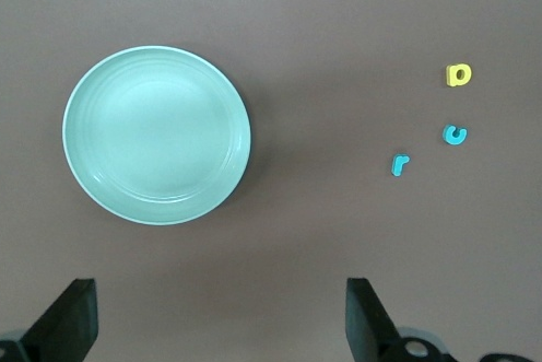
To grab the blue letter @ 454,133, should the gripper move toward the left or right side of the image?
Answer:
Right.
Suppose the green plate @ 156,130 moved straight down the image without any sideways drift. Would it end up in the left half of the frame?
Answer:
Yes.
With pixel columns counted from the left edge, is the green plate @ 156,130's column minus the centre column positive or negative?
Answer:
Negative.
